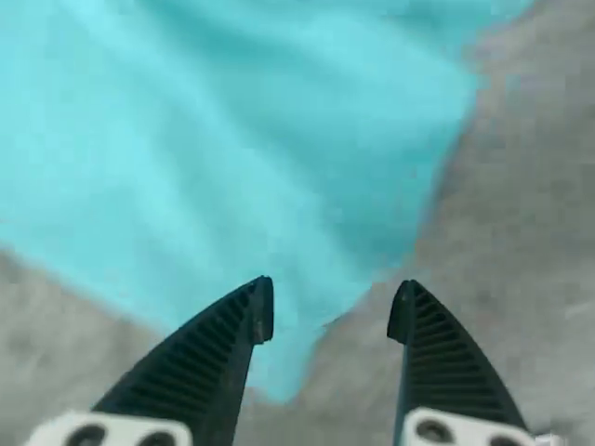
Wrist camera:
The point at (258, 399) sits 21 cm from the camera.
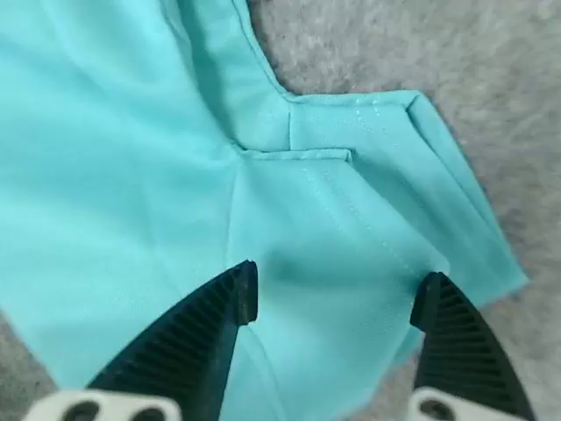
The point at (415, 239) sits 16 cm from the camera.
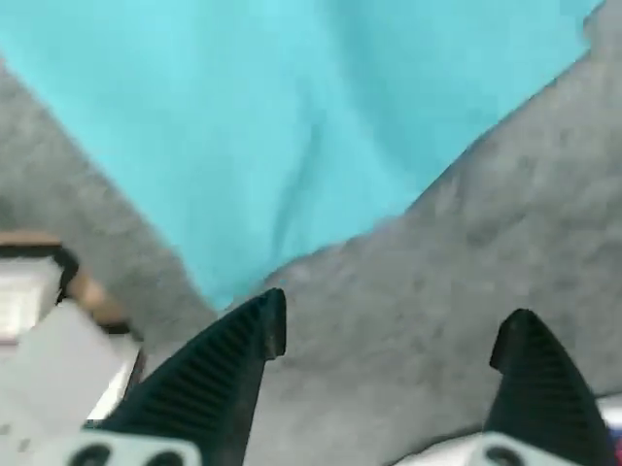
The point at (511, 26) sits 15 cm from the camera.
